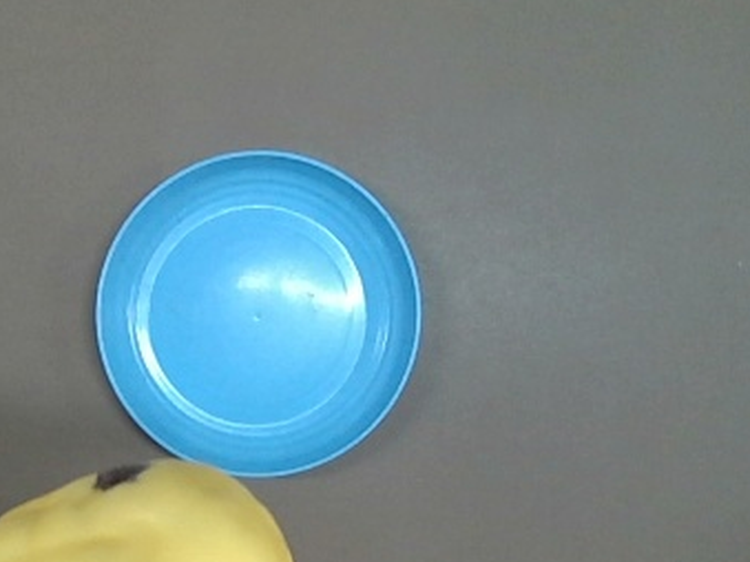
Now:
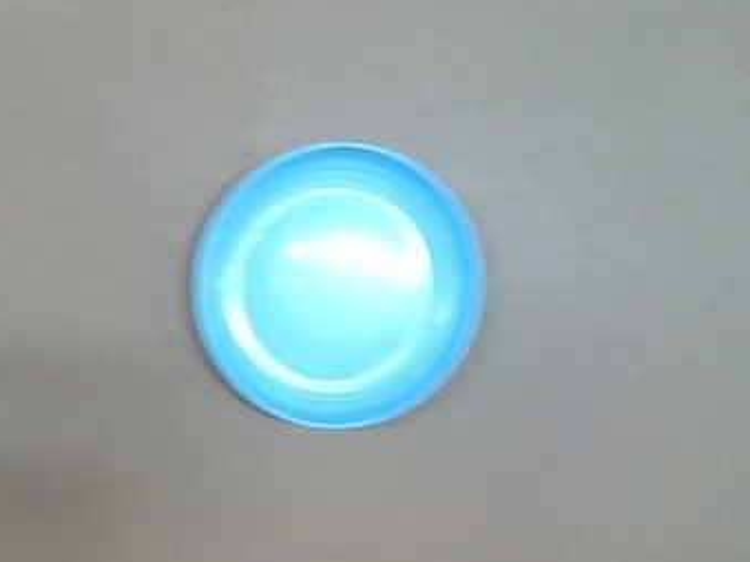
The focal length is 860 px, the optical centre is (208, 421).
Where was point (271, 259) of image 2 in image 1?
[182, 287]
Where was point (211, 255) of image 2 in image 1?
[113, 284]
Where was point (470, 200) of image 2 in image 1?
[406, 212]
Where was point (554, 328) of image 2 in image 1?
[511, 354]
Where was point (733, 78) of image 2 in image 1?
[700, 65]
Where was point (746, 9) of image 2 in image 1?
out of view
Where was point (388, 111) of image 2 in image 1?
[308, 117]
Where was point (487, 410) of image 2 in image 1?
[440, 451]
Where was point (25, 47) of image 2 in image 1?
out of view
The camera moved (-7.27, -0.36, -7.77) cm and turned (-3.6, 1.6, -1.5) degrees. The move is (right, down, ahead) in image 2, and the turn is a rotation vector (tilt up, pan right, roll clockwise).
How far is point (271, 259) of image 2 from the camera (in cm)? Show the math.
Match in image 1: (182, 287)
Lens distortion: small
Corrected for the turn = (182, 287) rotated by (3.6, -1.6, 1.5) degrees = (162, 230)
Shift in x = 162 − 271 = -109 px
Pixels from centre = 162 − 208 = -46 px
Depth = (focal length × move right − pixels from centre × move ahead) / shift = (860 × (-7.27) − (-46) × (-7.77)) / (-109) = (-6252.2 − 357.42) / (-109) = -6609.62 / (-109) = 60.6 cm
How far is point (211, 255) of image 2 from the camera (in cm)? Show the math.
Match in image 1: (113, 284)
Lens distortion: small
Corrected for the turn = (113, 284) rotated by (3.6, -1.6, 1.5) degrees = (92, 225)
Shift in x = 92 − 211 = -119 px
Pixels from centre = 92 − 208 = -116 px
Depth = (focal length × move right − pixels from centre × move ahead) / shift = (860 × (-7.27) − (-116) × (-7.77)) / (-119) = (-6252.2 − 901.32) / (-119) = -7153.52 / (-119) = 60.1 cm
